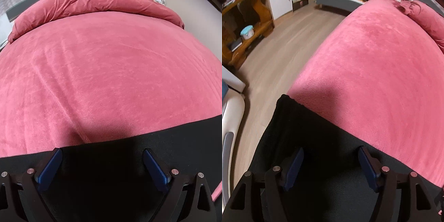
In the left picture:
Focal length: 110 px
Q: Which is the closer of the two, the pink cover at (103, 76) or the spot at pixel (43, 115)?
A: That's the spot at pixel (43, 115).
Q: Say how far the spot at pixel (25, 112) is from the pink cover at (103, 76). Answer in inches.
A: roughly 5.6 inches
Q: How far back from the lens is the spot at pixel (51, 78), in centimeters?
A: Somewhere near 16.2 centimeters.
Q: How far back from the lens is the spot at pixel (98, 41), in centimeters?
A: It's 22.7 centimeters away.
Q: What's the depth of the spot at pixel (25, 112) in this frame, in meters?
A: That's 0.130 meters.
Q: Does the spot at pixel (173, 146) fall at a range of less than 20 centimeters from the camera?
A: Yes
